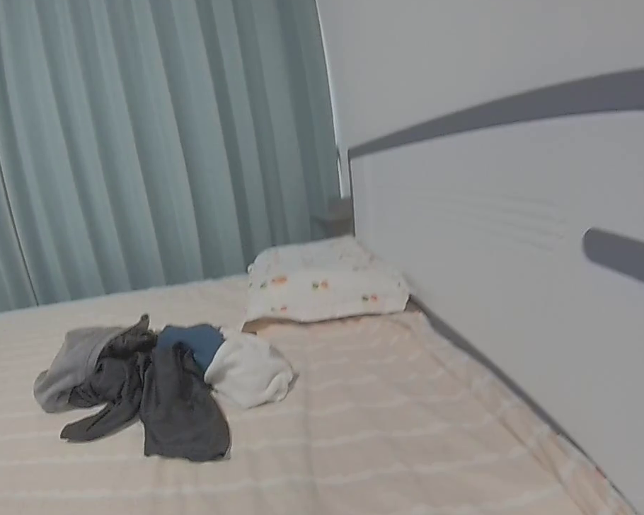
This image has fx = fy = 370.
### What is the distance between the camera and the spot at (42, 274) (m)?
The spot at (42, 274) sits about 1.6m away.

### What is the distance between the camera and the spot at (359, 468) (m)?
The spot at (359, 468) sits about 0.4m away.

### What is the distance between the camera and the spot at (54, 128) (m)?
The spot at (54, 128) sits about 1.5m away.

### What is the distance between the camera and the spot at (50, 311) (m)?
The spot at (50, 311) sits about 1.2m away.

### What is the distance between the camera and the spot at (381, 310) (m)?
The spot at (381, 310) sits about 0.9m away.

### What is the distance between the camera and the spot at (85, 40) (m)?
The spot at (85, 40) sits about 1.5m away.

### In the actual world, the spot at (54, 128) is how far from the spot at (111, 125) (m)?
Estimated: 0.3m.

